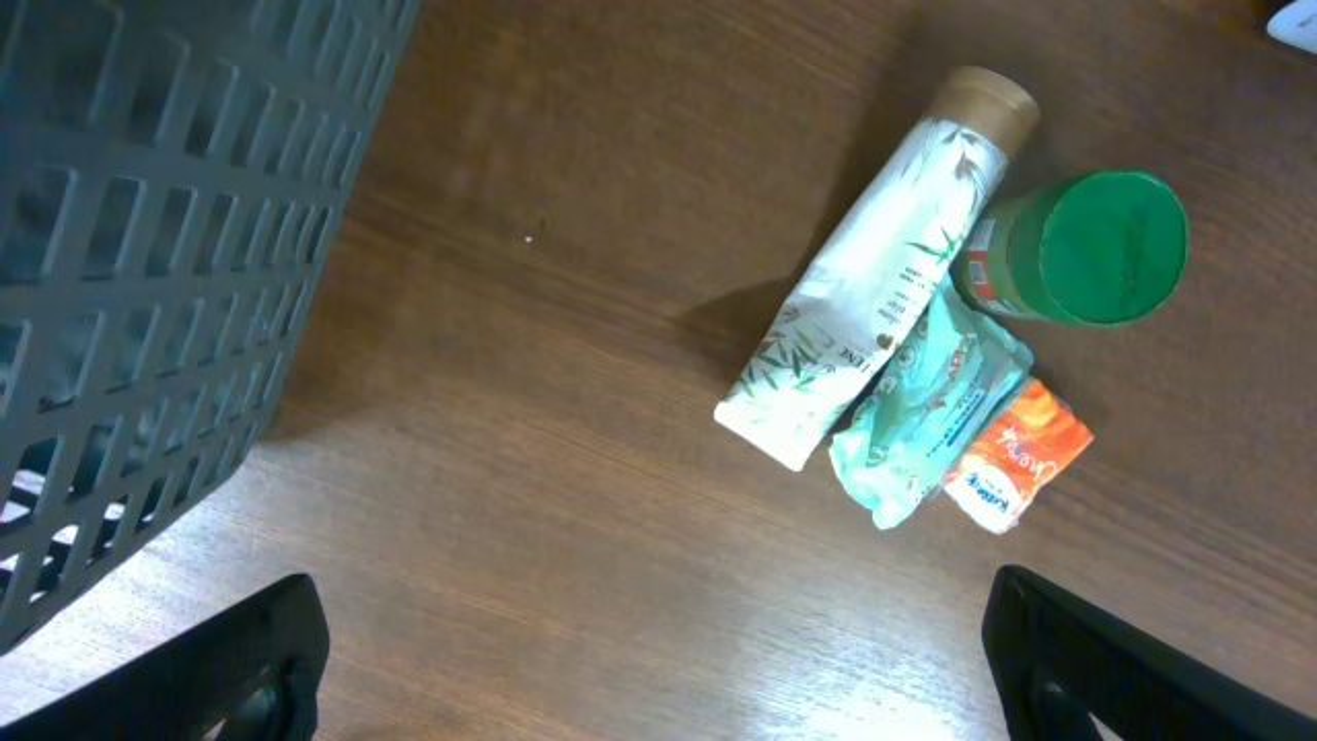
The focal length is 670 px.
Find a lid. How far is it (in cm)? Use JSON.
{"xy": [1112, 248], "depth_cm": 28.0}
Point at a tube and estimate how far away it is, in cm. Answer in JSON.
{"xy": [865, 299], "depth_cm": 32.9}
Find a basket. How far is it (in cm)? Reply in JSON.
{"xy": [167, 248], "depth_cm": 18.9}
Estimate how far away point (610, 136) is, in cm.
34.7
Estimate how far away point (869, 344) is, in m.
0.326
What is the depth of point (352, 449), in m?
0.367
